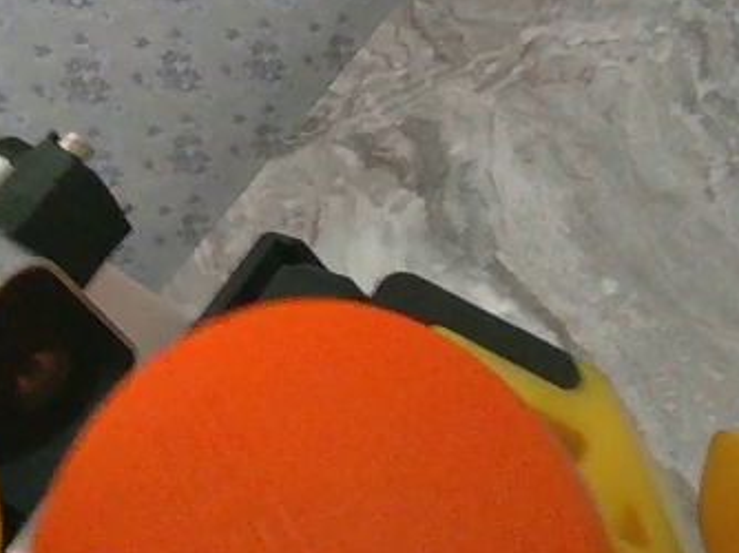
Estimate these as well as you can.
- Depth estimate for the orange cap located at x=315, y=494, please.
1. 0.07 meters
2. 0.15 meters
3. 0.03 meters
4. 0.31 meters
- 1
